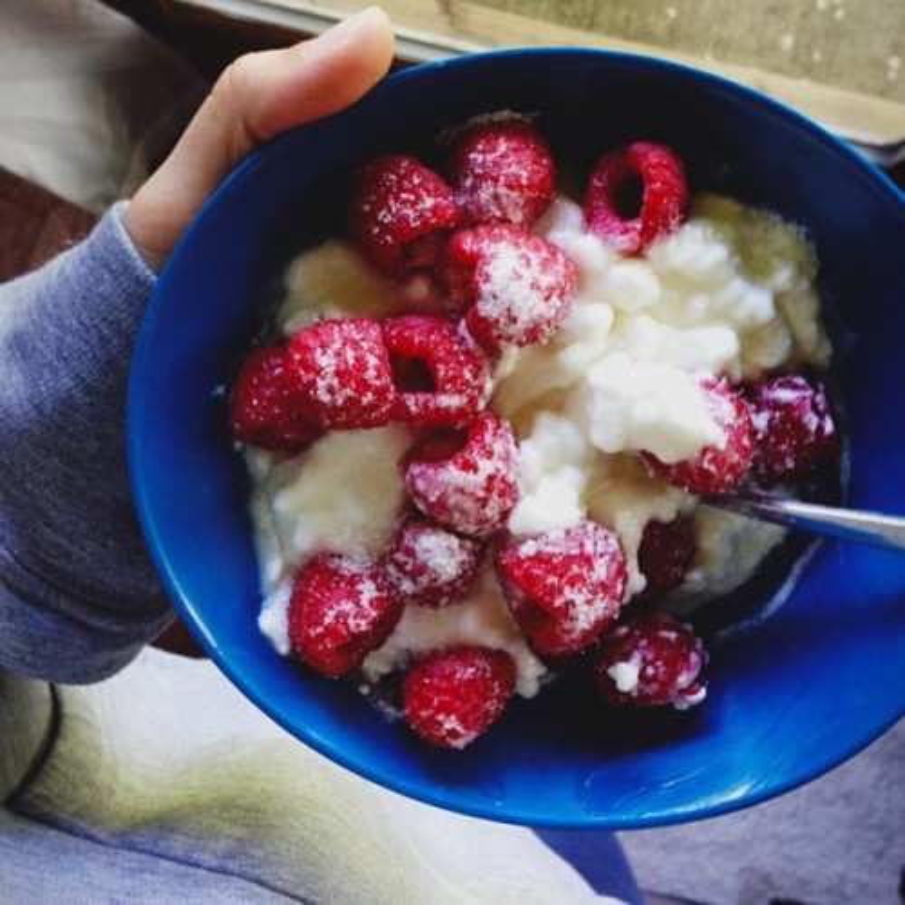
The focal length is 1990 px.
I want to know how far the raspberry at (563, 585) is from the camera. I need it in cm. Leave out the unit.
32.0
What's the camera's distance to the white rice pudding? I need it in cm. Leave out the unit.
33.5
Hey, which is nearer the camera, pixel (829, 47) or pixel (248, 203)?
pixel (248, 203)
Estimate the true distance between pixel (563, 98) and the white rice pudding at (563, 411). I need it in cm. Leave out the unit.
5.2
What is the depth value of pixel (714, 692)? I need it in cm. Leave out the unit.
35.5
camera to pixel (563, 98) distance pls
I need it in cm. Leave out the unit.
33.0
